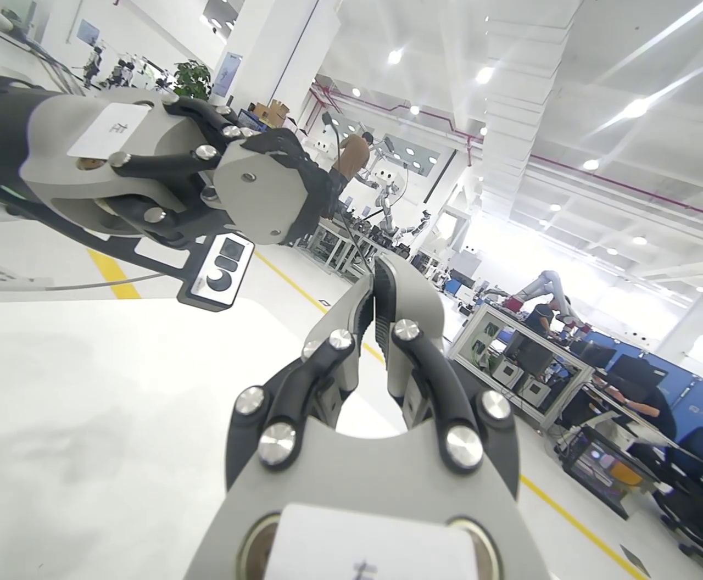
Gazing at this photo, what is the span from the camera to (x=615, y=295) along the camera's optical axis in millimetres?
5458

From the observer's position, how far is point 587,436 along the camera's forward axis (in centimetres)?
225.6

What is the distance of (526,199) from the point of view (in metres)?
6.152

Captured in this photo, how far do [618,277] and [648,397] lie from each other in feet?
14.877

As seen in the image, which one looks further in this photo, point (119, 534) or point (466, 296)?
point (466, 296)

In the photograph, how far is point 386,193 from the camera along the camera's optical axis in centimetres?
385.9

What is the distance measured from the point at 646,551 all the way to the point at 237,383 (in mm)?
3249

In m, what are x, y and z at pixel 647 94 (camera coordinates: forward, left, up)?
(3.355, -3.804, 2.443)

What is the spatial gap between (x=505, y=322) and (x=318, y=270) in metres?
2.617

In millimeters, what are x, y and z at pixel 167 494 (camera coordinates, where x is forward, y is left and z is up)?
(229, 192, -210)

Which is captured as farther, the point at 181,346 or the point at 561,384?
the point at 561,384

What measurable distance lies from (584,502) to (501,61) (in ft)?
17.062

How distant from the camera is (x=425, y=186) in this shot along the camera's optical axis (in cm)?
647.3

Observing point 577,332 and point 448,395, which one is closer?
point 448,395

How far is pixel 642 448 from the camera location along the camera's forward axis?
228.0cm

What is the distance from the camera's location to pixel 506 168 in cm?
516.1

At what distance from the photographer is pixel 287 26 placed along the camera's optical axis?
401.0 centimetres
